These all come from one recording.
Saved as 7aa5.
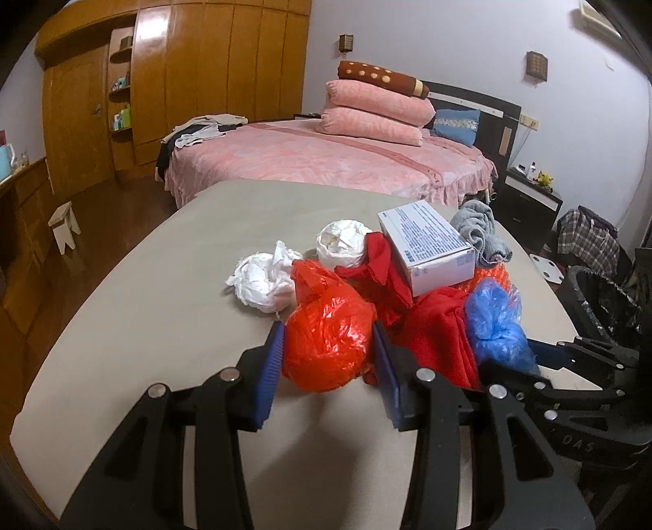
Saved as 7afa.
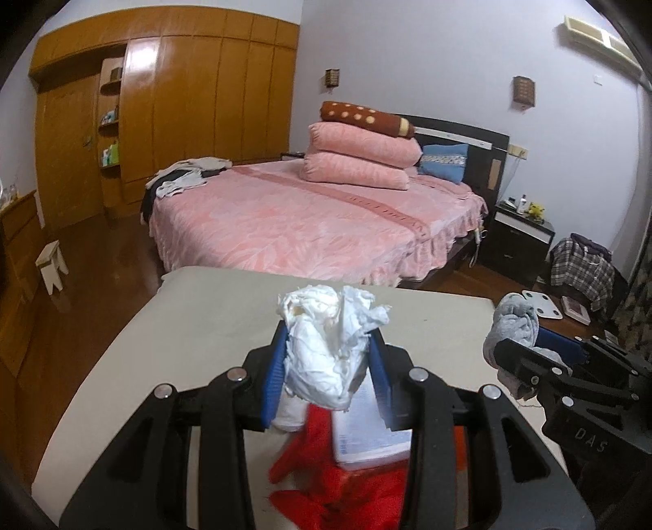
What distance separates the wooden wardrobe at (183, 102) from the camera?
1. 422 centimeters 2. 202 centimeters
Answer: 2.
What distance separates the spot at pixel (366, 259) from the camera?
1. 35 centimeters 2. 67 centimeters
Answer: 2.
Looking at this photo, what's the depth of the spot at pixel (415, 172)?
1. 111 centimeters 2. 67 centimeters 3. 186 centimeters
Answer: 3.
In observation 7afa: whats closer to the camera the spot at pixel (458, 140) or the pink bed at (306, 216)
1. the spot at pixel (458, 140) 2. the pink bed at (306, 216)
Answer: 2.
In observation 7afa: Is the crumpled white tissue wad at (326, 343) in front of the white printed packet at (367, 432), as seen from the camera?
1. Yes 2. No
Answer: 1.
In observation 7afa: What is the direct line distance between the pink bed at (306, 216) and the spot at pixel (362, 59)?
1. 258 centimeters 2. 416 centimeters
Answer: 1.
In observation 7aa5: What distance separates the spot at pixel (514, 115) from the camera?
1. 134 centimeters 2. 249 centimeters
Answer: 1.
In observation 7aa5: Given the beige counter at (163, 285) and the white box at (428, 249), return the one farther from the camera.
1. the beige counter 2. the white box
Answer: 1.
